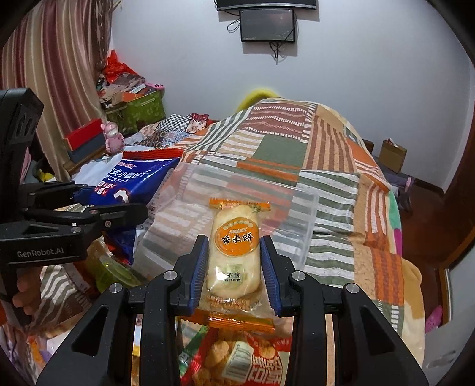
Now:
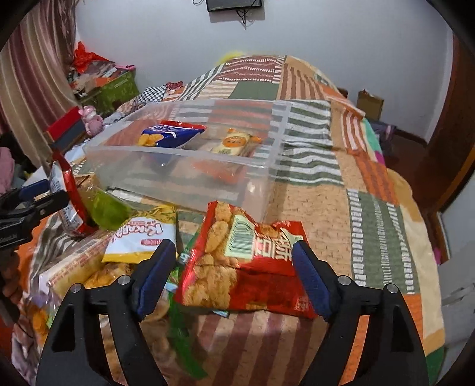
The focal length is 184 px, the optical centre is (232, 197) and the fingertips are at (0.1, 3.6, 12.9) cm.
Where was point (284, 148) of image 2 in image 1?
[303, 235]
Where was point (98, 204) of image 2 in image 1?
[103, 277]
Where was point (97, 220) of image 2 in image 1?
[100, 289]
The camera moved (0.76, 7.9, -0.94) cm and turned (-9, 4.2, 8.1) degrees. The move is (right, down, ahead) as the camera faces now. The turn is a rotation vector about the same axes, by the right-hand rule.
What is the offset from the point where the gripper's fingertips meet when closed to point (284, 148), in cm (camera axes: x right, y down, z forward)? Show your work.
In image 1: (303, 235)
Lens distortion: too large to triangulate
Depth by eye ≈ 26.8 cm
Right of the camera ≈ 8.1 cm
Down from the camera ≈ -7.5 cm
From the fingertips = (right, down, depth) - fingertips = (8.1, -7.5, 26.8) - (0.1, 3.6, 12.9) = (8.0, -11.1, 13.9) cm
If I closed now, would that point be between the fingertips? no
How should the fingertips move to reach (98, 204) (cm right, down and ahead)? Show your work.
In image 1: (103, 277)
Lens distortion: too large to triangulate
Depth by eye ≈ 17.0 cm
Right of the camera ≈ -15.4 cm
Down from the camera ≈ 0.8 cm
From the fingertips = (right, down, depth) - fingertips = (-15.4, 0.8, 17.0) - (0.1, 3.6, 12.9) = (-15.5, -2.8, 4.1) cm
If I closed now, would that point be between the fingertips? no
